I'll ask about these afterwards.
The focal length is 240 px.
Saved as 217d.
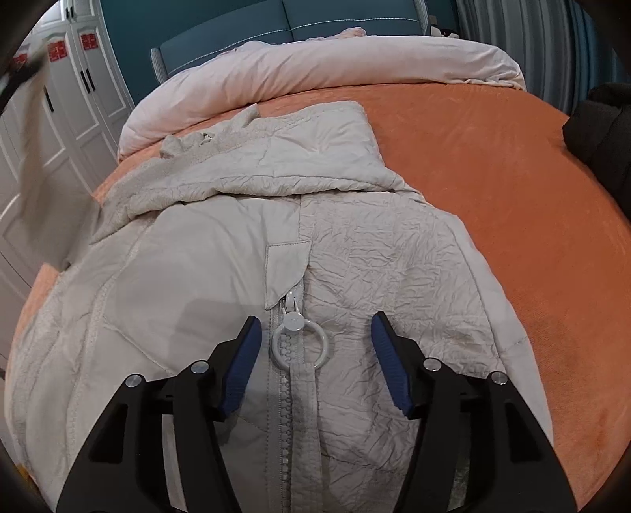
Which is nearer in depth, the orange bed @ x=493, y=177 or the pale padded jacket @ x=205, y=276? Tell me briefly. The pale padded jacket, by the look of it.
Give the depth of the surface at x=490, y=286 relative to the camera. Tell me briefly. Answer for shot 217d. It's roughly 10.5 cm from the lens.
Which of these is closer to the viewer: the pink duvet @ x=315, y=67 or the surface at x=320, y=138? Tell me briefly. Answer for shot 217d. the surface at x=320, y=138
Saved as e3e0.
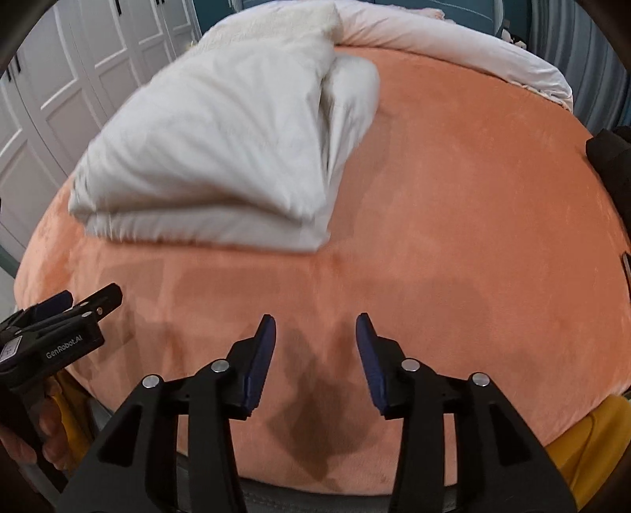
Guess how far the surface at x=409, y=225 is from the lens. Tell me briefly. Somewhere near 16.0 cm.
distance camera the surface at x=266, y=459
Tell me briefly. The depth is 11.0 cm.
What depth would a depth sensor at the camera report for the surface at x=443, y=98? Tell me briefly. I'd estimate 33.4 cm.
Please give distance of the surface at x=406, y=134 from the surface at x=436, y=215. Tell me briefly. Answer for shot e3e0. It's about 12.6 cm.
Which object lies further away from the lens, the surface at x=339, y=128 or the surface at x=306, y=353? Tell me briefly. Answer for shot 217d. I'd go with the surface at x=339, y=128.
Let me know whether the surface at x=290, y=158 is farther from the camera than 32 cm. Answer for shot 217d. No.
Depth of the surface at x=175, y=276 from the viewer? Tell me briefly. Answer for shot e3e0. The depth is 15.4 cm.
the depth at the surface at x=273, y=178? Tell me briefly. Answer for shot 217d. The depth is 19.2 cm.
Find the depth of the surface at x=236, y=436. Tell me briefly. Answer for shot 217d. Looks like 9.0 cm.
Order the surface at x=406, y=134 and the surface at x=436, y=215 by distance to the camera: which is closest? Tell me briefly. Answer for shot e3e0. The surface at x=436, y=215, I think.
